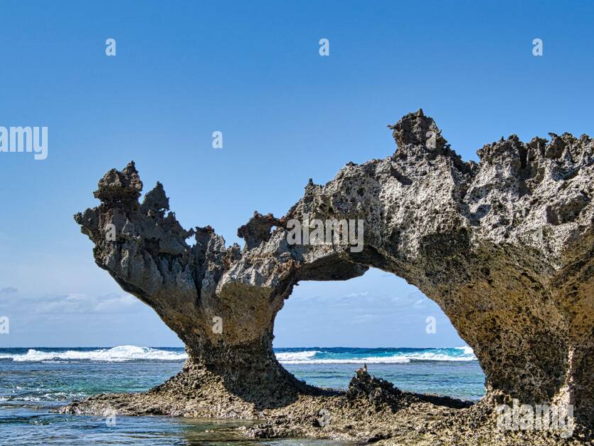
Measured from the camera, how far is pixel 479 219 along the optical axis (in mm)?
9567

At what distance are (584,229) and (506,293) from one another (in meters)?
1.92

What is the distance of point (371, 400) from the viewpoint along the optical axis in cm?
1439

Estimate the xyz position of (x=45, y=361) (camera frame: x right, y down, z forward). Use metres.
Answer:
(-19.96, 11.03, 55.28)

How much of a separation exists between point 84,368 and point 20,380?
11.6 meters

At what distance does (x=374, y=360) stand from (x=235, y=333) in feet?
149

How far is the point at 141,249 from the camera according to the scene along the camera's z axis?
16972mm

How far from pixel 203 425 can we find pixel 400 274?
605 centimetres

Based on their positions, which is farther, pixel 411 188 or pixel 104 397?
pixel 104 397

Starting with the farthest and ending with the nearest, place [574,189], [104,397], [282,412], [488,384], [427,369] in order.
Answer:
[427,369] > [104,397] > [282,412] > [488,384] > [574,189]

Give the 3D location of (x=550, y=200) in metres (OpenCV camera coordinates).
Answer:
(3.22, -0.29, 8.69)

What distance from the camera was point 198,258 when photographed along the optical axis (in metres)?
17.3

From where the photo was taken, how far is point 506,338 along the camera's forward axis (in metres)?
10.3

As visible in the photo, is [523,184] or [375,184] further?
[375,184]

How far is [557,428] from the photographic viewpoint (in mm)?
9370

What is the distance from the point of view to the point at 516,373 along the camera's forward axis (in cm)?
1023

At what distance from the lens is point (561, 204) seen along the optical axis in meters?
8.47

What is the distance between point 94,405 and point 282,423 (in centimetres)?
674

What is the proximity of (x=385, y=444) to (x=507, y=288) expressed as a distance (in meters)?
3.27

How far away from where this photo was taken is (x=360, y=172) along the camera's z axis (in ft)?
38.1

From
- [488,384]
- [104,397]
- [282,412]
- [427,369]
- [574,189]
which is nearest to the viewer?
[574,189]

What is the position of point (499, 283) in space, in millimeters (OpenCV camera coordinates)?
(2904, 859, 9761)

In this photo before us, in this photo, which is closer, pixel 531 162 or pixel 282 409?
pixel 531 162
